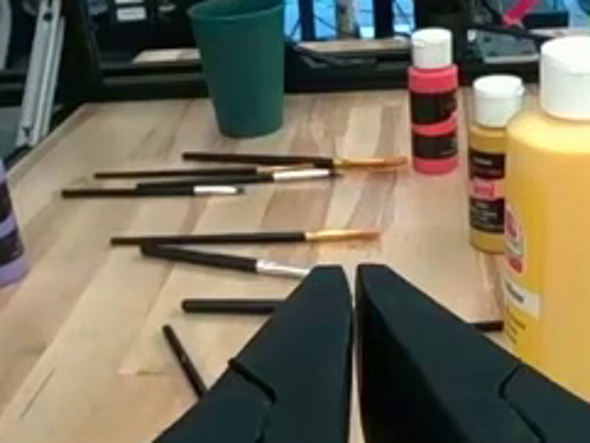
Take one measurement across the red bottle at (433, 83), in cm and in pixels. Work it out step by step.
Real size ≈ 10.1 cm
Opposite edges: (431, 30), (437, 171)
Size in the image = √((437 - 431)² + (171 - 30)²) = 141 px
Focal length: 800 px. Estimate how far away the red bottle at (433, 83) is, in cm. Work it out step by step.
Distance = focal length · real size / size in the image = 800 · 10.1 / 141 = 57.3 cm
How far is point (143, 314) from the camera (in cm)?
44.1
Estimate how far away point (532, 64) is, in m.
0.73
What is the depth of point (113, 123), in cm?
74.0
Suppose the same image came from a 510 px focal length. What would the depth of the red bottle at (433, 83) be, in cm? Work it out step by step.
Distance = focal length · real size / size in the image = 510 · 10.1 / 141 = 36.5 cm
